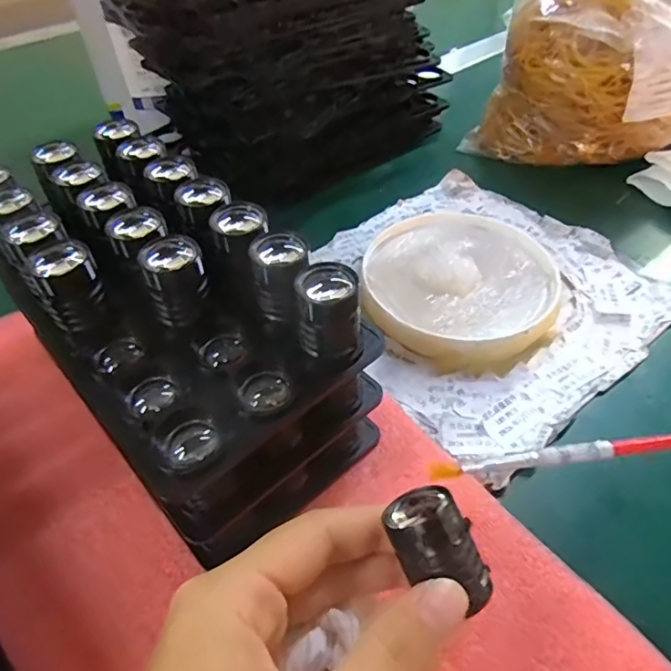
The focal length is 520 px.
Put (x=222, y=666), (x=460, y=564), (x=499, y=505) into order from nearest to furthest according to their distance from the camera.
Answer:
(x=222, y=666) → (x=460, y=564) → (x=499, y=505)

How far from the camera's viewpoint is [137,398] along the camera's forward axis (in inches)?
7.60

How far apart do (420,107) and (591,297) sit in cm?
23.6

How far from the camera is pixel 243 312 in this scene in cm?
21.1

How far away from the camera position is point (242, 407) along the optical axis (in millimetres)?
192

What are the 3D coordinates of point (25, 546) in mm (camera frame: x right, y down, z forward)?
(-130, 89, 220)

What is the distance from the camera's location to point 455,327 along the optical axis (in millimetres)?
302

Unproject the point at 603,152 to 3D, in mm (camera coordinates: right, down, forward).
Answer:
(213, -145, 417)

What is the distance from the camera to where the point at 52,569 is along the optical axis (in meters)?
0.21

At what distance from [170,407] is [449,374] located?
0.16 metres

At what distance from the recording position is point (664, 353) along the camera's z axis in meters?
0.30

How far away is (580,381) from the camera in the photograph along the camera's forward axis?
0.29 meters

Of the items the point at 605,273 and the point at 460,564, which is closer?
the point at 460,564

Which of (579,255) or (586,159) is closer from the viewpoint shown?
(579,255)

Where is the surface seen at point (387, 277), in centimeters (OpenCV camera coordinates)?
(3.3, -3.6, 32.9)

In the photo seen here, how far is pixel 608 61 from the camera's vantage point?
0.37m

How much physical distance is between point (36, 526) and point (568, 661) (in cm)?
22.2

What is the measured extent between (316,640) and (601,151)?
0.41 metres

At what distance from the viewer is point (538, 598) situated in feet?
0.68

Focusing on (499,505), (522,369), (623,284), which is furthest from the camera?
(623,284)

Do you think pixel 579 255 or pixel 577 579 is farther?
pixel 579 255

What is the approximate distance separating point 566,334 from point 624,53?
0.21m

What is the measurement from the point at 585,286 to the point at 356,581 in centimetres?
25.1
